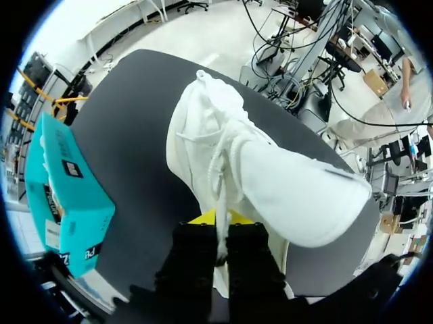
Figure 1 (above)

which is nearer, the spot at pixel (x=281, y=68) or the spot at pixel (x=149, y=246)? the spot at pixel (x=149, y=246)
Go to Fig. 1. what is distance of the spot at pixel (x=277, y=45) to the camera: 30.1 in
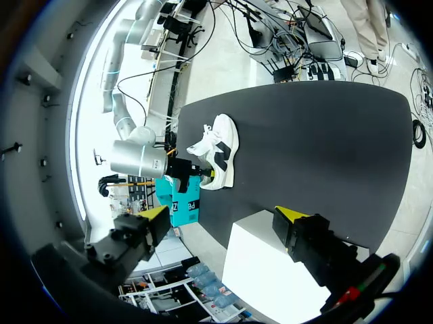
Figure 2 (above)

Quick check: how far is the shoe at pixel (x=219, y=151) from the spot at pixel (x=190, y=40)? 150.0 in
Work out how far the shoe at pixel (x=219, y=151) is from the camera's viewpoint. 19.6 in
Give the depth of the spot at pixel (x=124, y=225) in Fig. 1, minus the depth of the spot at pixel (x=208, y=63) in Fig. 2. -73.1 in
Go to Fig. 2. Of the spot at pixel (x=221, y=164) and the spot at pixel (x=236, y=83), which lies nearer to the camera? the spot at pixel (x=221, y=164)
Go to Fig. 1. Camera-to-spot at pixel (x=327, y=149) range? 11.5 in
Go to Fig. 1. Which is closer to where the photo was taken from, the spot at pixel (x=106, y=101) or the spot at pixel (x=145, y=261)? the spot at pixel (x=145, y=261)
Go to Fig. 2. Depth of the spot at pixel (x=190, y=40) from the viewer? 106.4 in
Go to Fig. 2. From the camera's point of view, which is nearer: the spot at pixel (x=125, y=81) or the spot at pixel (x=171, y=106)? the spot at pixel (x=125, y=81)
